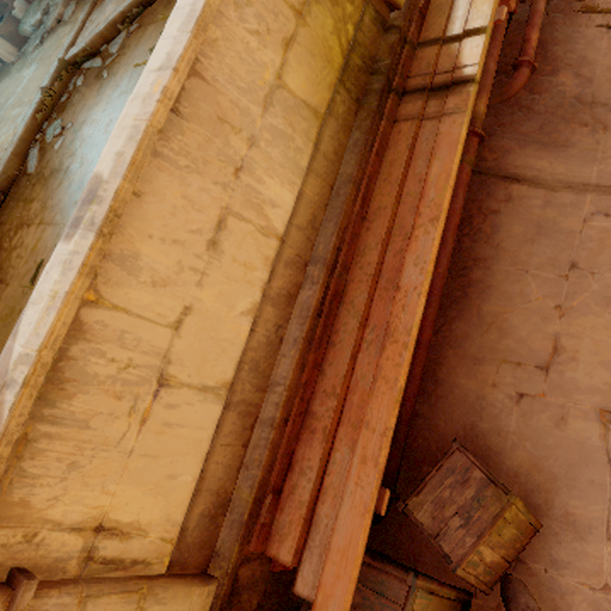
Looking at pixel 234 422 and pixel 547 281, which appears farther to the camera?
pixel 547 281

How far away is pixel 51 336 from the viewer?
2.73 metres

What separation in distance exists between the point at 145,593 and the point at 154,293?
5.01ft

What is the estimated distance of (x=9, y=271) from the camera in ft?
21.2

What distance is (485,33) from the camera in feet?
12.4

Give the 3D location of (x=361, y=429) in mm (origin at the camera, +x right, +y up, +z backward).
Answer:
(366, -737, -3403)

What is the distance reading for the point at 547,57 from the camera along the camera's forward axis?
530 centimetres

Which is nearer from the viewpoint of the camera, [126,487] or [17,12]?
[126,487]

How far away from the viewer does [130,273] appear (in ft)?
9.75

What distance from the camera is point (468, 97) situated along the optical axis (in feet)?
12.1

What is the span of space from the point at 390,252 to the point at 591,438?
1940mm

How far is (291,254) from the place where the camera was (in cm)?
373

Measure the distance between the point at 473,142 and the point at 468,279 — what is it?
4.46 ft

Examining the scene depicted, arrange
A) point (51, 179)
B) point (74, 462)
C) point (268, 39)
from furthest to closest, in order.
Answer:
point (51, 179), point (268, 39), point (74, 462)

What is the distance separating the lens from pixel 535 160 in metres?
4.87

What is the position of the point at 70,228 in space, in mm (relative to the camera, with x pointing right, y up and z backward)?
(-1143, 404, -2916)

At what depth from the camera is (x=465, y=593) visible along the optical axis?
12.2 ft

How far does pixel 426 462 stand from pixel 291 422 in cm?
131

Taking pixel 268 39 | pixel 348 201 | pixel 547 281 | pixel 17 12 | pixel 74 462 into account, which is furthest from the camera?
pixel 17 12

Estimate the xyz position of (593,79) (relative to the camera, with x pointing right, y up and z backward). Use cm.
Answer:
(300, 236, -507)

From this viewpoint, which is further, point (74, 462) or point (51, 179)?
point (51, 179)

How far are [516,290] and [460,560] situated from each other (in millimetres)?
2162

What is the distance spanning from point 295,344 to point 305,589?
4.60 ft
